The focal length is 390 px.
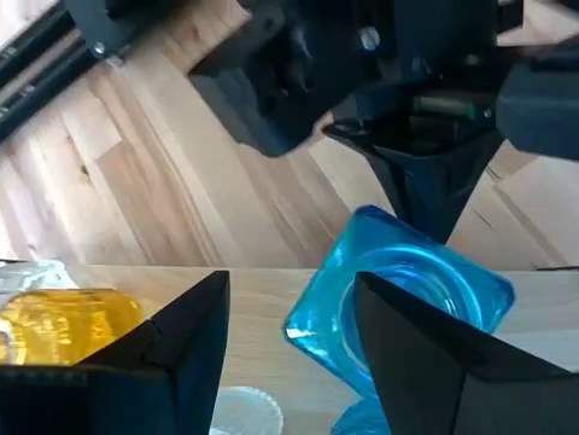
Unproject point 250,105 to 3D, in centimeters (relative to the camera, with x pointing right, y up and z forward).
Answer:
(-1.1, 3.2, 11.0)

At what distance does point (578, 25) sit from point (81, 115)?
41.4 centimetres

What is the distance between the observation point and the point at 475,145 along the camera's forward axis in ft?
0.485

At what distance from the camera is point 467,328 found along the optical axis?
0.246 ft

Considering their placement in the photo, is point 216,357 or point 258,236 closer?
point 216,357

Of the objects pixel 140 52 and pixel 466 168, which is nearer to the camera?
pixel 466 168

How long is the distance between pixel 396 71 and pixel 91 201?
1.028ft

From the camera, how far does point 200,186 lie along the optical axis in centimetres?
32.8

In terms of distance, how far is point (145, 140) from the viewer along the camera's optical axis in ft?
1.141

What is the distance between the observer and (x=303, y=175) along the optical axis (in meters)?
0.310

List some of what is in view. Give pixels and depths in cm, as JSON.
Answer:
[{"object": "amber vase", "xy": [56, 326], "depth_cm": 19.8}]

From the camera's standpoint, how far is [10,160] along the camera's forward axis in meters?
0.379

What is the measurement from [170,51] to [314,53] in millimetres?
296

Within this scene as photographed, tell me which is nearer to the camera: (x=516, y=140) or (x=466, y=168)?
(x=516, y=140)

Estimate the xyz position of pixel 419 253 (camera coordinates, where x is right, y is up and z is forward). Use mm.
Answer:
(50, -14, 155)

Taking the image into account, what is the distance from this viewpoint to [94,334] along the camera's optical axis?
220 millimetres

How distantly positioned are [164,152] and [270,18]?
25.3 cm

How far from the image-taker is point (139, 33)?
1.161ft
